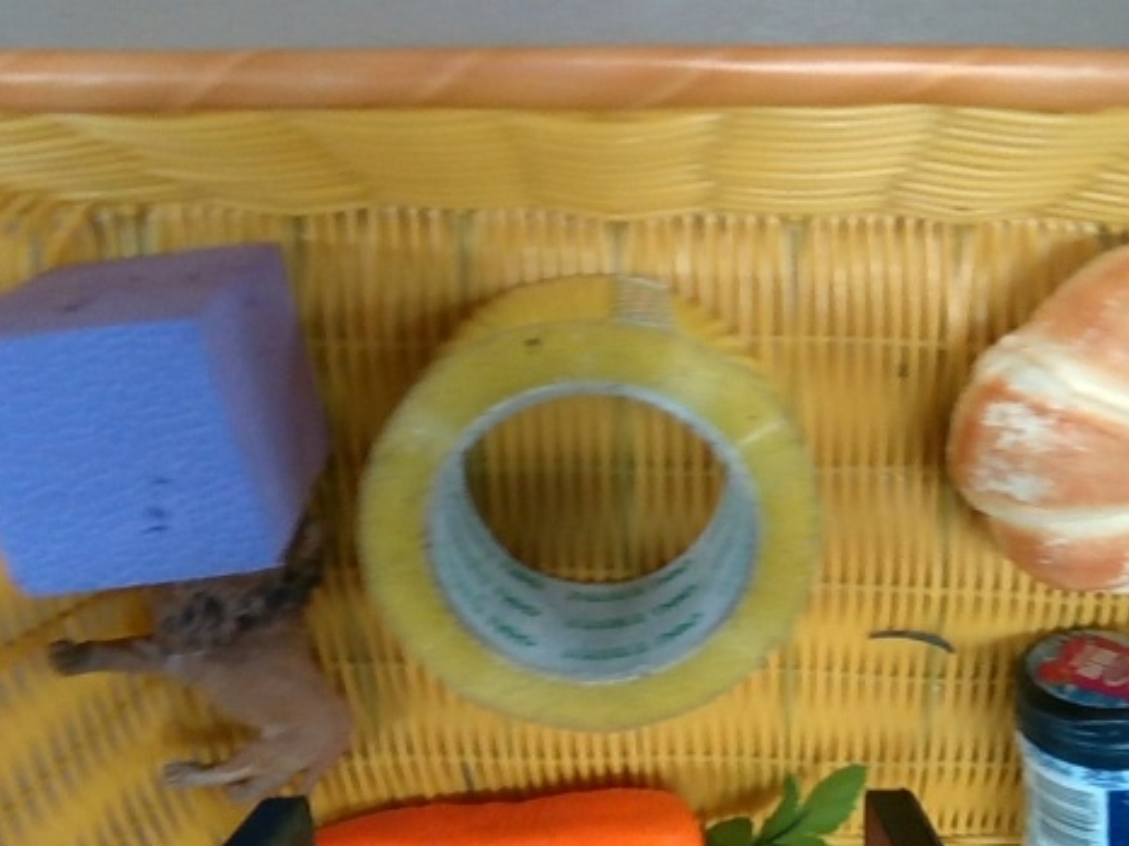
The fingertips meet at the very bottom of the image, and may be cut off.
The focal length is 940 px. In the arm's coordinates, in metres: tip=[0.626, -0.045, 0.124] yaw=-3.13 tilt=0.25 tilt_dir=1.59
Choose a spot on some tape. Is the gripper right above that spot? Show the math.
Tape: at (595, 656)
Where the gripper would land: (611, 515)
Gap right in the image ~ -0.003 m
Gap up in the image ~ -0.023 m
Image right, in the arm's axes = (cos(yaw), sin(yaw)) = (cos(-3.13), sin(-3.13)) = (-1.000, -0.012)
Image up, in the arm's axes = (-sin(yaw), cos(yaw)) = (0.012, -1.000)
Move = gap right * image right + gap up * image up = -0.003 * (-1.000, -0.012) + (-0.023) * (0.012, -1.000) = (0.003, 0.023) m
Goal = tip + move = (0.626, -0.045) + (0.003, 0.023) = (0.629, -0.022) m
Length of the move = sqrt(0.003**2 + 0.023**2) = 0.023 m
Lined up (within 0.02 m)? 0.023 >= 0.02, so no
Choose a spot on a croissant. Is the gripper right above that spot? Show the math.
Croissant: at (1079, 412)
Where the gripper would land: (611, 515)
Gap right in the image ~ 0.113 m
Gap up in the image ~ 0.047 m
Image right, in the arm's axes = (cos(yaw), sin(yaw)) = (cos(-3.13), sin(-3.13)) = (-1.000, -0.012)
Image up, in the arm's axes = (-sin(yaw), cos(yaw)) = (0.012, -1.000)
Move = gap right * image right + gap up * image up = 0.113 * (-1.000, -0.012) + 0.047 * (0.012, -1.000) = (-0.112, -0.048) m
Goal = tip + move = (0.626, -0.045) + (-0.112, -0.048) = (0.514, -0.093) m
Length of the move = sqrt((-0.112)**2 + (-0.048)**2) = 0.122 m
Lined up (within 0.02 m)? 0.122 >= 0.02, so no
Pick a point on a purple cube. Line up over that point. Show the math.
Purple cube: at (129, 419)
Where the gripper would land: (611, 515)
Gap right in the image ~ -0.096 m
Gap up in the image ~ 0.055 m
Image right, in the arm's axes = (cos(yaw), sin(yaw)) = (cos(-3.13), sin(-3.13)) = (-1.000, -0.012)
Image up, in the arm's axes = (-sin(yaw), cos(yaw)) = (0.012, -1.000)
Move = gap right * image right + gap up * image up = -0.096 * (-1.000, -0.012) + 0.055 * (0.012, -1.000) = (0.097, -0.054) m
Goal = tip + move = (0.626, -0.045) + (0.097, -0.054) = (0.723, -0.099) m
Length of the move = sqrt(0.097**2 + (-0.054)**2) = 0.111 m
Already lined up (within 0.02 m)? 0.111 >= 0.02, so no
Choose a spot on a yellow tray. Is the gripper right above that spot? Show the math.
Yellow tray: at (871, 209)
Where the gripper would land: (611, 515)
Gap right in the image ~ 0.069 m
Gap up in the image ~ 0.089 m
Image right, in the arm's axes = (cos(yaw), sin(yaw)) = (cos(-3.13), sin(-3.13)) = (-1.000, -0.012)
Image up, in the arm's axes = (-sin(yaw), cos(yaw)) = (0.012, -1.000)
Move = gap right * image right + gap up * image up = 0.069 * (-1.000, -0.012) + 0.089 * (0.012, -1.000) = (-0.068, -0.090) m
Goal = tip + move = (0.626, -0.045) + (-0.068, -0.090) = (0.558, -0.135) m
Length of the move = sqrt((-0.068)**2 + (-0.090)**2) = 0.113 m
Lined up (within 0.02 m)? 0.113 >= 0.02, so no
